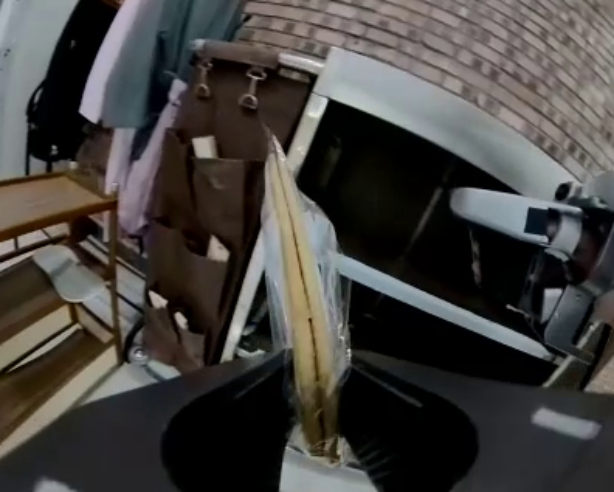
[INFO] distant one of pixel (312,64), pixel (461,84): pixel (461,84)
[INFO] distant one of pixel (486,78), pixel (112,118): pixel (486,78)
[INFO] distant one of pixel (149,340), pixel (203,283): pixel (149,340)
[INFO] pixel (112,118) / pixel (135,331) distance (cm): 73
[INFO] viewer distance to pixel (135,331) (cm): 75
